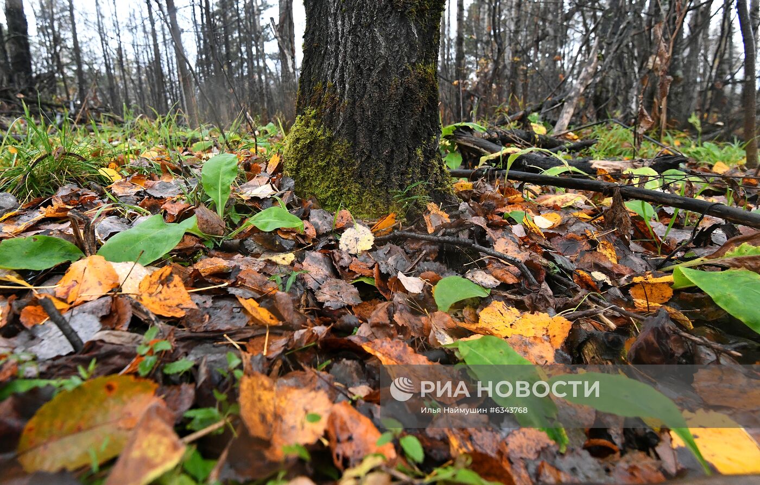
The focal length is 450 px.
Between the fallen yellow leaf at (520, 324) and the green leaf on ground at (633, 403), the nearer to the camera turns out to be the green leaf on ground.
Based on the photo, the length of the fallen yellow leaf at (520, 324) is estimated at 13 cm.
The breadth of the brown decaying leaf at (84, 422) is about 6 cm.
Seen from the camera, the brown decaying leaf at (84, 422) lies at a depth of 32 cm.
